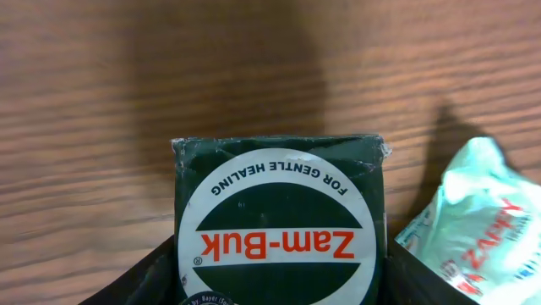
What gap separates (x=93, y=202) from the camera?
0.395 feet

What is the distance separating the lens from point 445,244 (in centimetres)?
11.6

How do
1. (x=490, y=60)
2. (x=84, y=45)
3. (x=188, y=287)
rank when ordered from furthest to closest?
(x=490, y=60) > (x=84, y=45) > (x=188, y=287)

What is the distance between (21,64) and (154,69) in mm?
50

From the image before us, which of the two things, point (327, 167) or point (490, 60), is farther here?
point (490, 60)

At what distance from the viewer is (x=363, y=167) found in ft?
0.25

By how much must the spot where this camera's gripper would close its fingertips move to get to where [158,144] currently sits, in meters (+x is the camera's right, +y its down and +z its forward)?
(-0.049, -0.038, 0.024)

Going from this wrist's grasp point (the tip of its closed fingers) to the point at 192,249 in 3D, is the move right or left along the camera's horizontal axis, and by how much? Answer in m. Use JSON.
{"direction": "left", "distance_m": 0.021}

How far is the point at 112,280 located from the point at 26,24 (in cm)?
11.3

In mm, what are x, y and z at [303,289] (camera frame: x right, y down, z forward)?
(8, 37, 74)

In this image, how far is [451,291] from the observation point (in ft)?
0.19

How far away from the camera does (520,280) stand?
10.7 centimetres

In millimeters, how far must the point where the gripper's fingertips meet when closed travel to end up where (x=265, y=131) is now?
52

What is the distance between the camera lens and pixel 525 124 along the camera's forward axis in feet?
0.46

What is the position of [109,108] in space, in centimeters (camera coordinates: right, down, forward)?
(-6.9, -1.9, 11.4)

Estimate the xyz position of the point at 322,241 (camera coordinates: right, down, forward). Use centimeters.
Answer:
(1.4, 2.4, 7.5)

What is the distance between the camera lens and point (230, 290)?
2.89 inches

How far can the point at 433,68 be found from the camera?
12.8cm

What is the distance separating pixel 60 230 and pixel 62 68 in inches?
2.77

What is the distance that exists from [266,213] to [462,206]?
9.6 centimetres

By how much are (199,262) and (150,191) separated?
0.06 metres

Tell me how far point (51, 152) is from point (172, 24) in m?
0.07

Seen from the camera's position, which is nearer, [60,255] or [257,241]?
[257,241]

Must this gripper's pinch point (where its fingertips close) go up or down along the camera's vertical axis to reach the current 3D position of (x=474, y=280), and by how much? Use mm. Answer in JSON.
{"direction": "down", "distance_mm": 17}

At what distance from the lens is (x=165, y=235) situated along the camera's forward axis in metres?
0.13

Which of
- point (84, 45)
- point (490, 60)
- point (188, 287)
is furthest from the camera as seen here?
point (490, 60)
